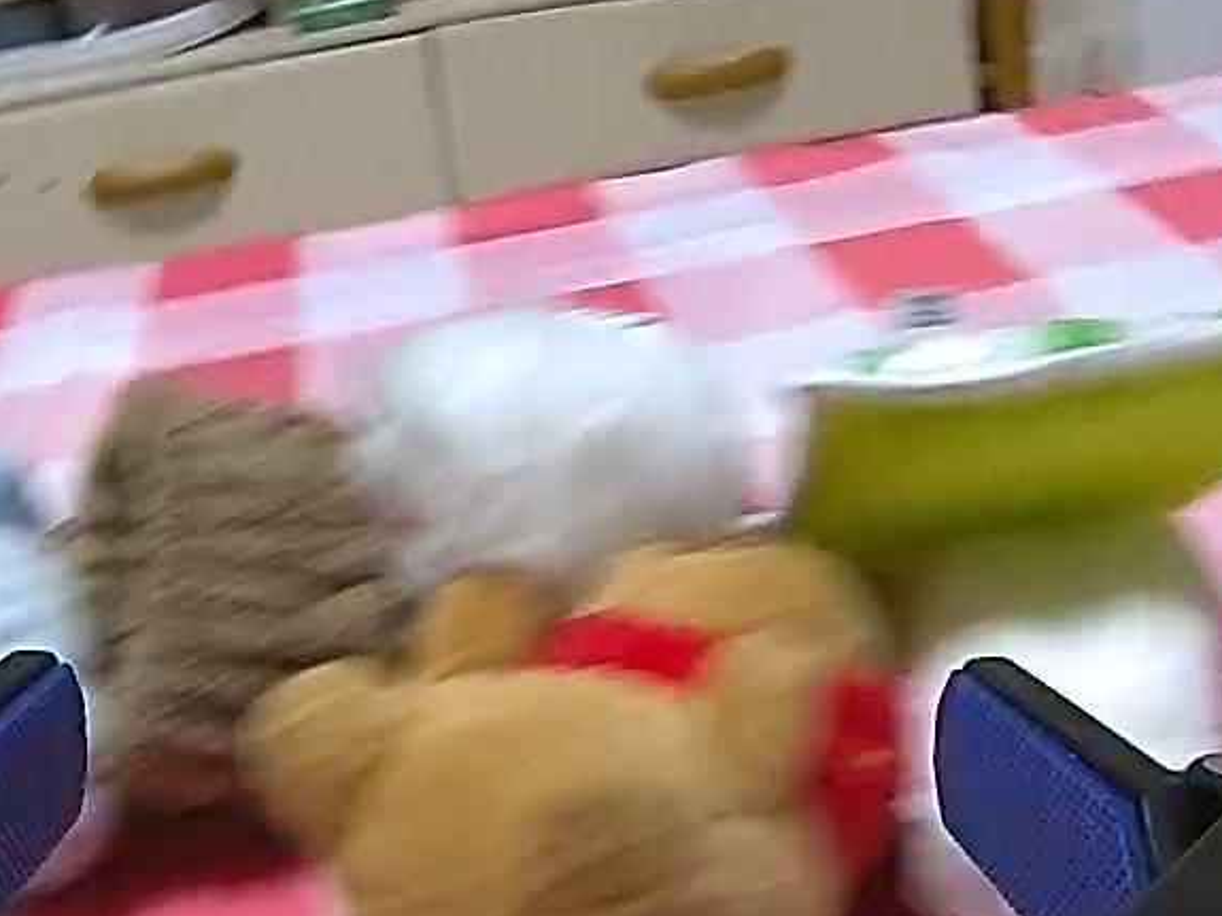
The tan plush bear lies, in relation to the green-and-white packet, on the left side of it in the image.
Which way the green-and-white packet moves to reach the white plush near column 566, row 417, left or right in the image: left.
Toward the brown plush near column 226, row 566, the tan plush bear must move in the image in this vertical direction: up.
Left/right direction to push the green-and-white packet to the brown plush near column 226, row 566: left.
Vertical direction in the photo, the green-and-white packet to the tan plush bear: down.
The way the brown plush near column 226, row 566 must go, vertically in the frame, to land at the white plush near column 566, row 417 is up.
